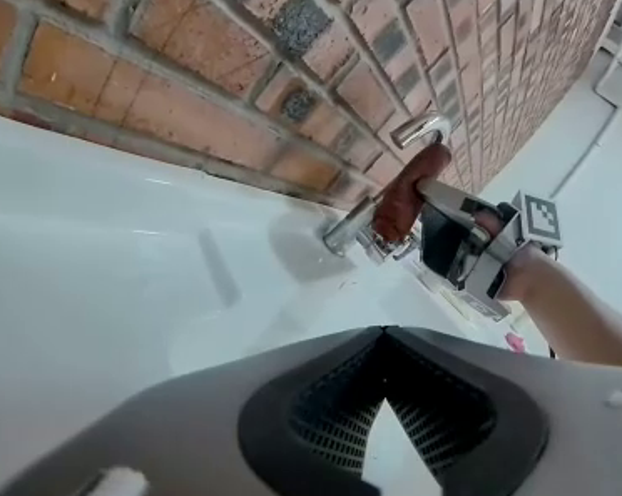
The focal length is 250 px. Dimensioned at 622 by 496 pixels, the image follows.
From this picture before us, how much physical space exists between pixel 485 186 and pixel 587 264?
34.98 inches

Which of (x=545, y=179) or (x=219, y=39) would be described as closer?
(x=219, y=39)

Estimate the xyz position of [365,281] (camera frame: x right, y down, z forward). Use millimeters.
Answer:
(97, 63, 456)

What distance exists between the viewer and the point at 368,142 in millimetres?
350

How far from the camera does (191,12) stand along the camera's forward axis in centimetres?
12.8

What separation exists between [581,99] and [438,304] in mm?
1757

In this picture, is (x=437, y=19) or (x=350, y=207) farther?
(x=350, y=207)

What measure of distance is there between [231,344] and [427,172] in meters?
0.28

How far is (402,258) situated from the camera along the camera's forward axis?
62.3 centimetres

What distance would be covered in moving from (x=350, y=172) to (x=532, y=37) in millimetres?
549

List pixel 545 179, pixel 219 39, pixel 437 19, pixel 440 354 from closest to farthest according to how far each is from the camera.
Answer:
pixel 440 354 → pixel 219 39 → pixel 437 19 → pixel 545 179

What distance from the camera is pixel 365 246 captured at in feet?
1.28

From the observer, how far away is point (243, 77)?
0.618 feet

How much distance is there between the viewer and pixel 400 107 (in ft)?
1.04

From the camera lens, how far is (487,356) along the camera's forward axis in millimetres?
68

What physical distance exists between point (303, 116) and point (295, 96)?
0.03 m

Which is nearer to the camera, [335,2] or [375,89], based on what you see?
[335,2]

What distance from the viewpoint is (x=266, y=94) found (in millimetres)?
212

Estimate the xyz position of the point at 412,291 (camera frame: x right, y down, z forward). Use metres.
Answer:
(0.245, 0.114, 0.591)

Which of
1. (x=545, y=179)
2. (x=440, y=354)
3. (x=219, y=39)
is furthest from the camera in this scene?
(x=545, y=179)

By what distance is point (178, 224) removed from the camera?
0.761 feet

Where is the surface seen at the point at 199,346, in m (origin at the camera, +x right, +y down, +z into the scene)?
(-0.094, 0.082, 0.211)

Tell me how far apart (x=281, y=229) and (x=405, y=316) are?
1.091 ft
